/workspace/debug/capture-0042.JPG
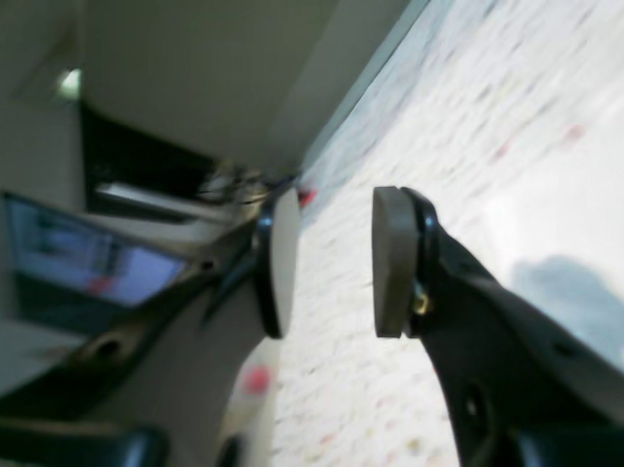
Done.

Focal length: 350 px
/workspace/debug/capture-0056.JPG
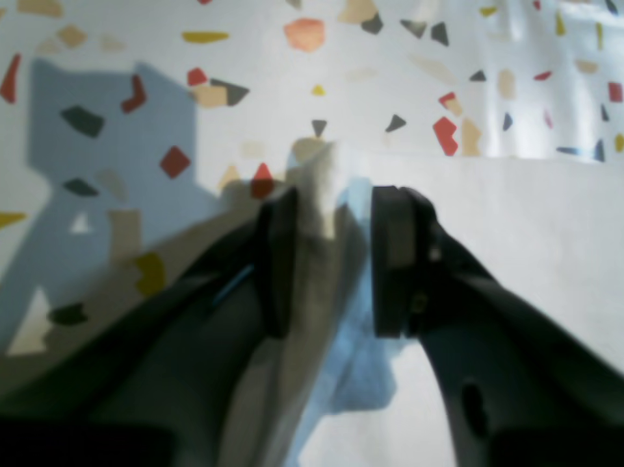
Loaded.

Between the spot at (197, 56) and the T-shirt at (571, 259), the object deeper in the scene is the T-shirt at (571, 259).
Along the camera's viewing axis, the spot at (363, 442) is 12 cm out.
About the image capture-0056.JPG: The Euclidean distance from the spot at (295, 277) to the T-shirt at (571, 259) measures 12 cm.
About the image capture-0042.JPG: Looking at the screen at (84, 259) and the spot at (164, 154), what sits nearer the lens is the screen at (84, 259).
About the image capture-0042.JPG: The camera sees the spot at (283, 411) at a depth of 51 cm.
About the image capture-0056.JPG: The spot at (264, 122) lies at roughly 12 cm from the camera.
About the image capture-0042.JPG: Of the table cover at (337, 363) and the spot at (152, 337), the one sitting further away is the table cover at (337, 363).
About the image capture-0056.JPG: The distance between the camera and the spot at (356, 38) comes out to 13 cm.
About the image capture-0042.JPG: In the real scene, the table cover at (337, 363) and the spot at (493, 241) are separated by 25 cm, point to point.
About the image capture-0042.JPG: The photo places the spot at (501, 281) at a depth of 27 cm.
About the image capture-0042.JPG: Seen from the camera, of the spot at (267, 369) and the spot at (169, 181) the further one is the spot at (169, 181).
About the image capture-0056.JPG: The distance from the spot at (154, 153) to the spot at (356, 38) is 8 cm.
